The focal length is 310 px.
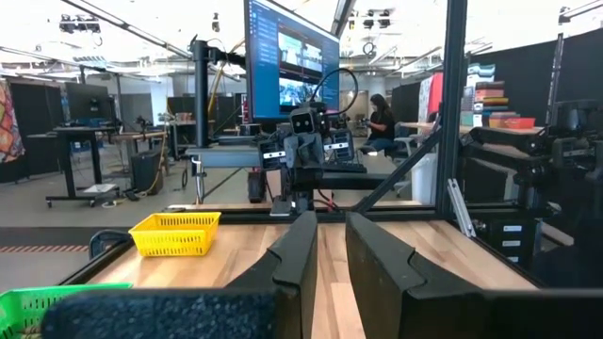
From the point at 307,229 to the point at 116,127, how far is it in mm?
4526

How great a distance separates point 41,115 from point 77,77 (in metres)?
0.82

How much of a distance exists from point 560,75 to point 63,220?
4818mm

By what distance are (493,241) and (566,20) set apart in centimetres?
414.0

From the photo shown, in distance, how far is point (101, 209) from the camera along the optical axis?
348.0cm

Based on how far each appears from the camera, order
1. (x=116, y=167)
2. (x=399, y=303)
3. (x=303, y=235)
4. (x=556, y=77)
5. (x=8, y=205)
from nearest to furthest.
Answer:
(x=399, y=303) < (x=303, y=235) < (x=556, y=77) < (x=8, y=205) < (x=116, y=167)

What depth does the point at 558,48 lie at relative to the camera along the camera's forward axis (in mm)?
2463

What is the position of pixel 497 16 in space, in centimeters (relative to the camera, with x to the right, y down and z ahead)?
(235.5, -189.7, 367.0)

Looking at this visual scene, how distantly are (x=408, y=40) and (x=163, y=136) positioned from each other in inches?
160.19

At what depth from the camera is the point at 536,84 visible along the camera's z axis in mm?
2502

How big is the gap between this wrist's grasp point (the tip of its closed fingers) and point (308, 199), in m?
0.67

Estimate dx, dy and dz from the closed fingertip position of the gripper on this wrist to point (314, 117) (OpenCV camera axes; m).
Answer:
(0.010, -0.129, 0.499)

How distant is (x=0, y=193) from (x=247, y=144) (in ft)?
16.13

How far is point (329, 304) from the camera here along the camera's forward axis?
1.428 ft

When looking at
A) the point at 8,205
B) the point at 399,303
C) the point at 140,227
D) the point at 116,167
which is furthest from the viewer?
the point at 116,167

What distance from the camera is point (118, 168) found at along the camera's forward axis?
15.096 ft

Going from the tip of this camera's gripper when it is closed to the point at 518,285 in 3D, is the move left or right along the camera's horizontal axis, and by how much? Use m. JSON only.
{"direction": "right", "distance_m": 0.327}

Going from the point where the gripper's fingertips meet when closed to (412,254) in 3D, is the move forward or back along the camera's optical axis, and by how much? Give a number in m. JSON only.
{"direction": "back", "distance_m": 0.036}

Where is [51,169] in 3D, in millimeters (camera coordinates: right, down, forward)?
(-4272, -41, 5097)

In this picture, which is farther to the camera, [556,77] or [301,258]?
[556,77]

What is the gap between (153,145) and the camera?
4.86m

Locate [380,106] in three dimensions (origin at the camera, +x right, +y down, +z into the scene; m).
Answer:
(1.027, -0.887, 4.126)

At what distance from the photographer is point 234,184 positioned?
13.880 feet

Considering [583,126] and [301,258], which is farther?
[583,126]

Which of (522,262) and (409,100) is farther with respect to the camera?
(409,100)

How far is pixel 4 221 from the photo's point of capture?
10.257 ft

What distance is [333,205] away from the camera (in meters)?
0.79
